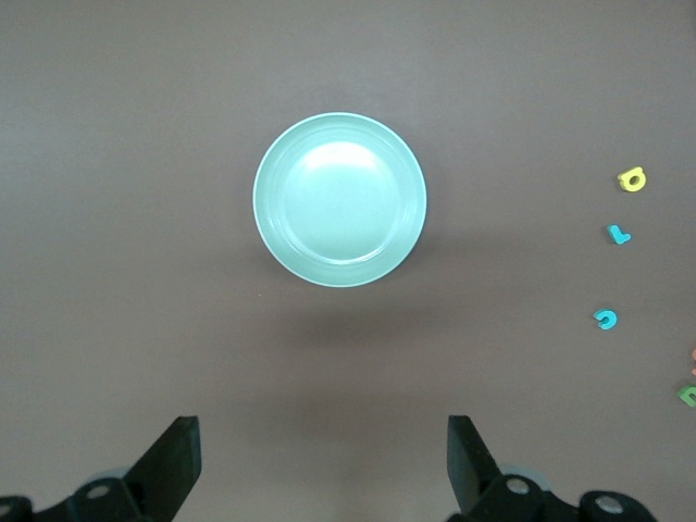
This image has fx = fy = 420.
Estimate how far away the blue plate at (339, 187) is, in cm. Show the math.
Actual span ~ 19.6 cm
Edges: (339, 113), (339, 286)
Apparent span = 286 - 113 = 173 px
Depth = focal length * actual span / apparent span = 420 * 19.6 / 173 = 47.6 cm
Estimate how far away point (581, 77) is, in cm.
46.3
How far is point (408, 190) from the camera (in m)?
0.48
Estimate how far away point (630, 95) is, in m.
0.47
